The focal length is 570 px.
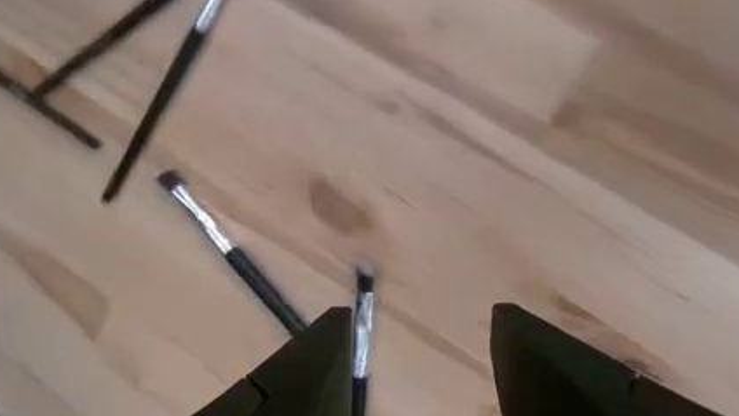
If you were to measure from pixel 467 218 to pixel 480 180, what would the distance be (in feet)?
0.053

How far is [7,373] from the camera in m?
0.352

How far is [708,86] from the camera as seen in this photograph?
189mm

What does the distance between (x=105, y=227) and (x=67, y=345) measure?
0.084m

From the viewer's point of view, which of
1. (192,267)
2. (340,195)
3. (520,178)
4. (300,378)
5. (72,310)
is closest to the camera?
(300,378)

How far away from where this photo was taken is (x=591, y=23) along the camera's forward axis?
7.85 inches

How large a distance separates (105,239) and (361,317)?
149mm

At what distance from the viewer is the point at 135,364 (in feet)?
1.017

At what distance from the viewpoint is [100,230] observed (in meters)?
0.301

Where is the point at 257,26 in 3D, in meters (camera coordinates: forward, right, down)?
(0.247, -0.048, -0.078)

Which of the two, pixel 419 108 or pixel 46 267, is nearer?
pixel 419 108

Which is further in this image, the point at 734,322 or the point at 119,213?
the point at 119,213

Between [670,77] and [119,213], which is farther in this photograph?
[119,213]

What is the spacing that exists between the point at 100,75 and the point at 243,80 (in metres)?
0.083

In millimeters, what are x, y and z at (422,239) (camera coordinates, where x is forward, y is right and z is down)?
(236, 22, 13)

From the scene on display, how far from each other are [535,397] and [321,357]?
0.032 m

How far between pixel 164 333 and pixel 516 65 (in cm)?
22.0

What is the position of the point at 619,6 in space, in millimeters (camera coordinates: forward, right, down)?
(195, 86, -69)

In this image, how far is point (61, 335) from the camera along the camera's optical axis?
0.327 meters

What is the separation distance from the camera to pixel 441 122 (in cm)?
22.5

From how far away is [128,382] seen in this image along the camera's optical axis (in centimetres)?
31.4

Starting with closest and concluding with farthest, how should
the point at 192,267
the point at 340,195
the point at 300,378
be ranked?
the point at 300,378 → the point at 340,195 → the point at 192,267

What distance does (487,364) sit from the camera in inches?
9.26
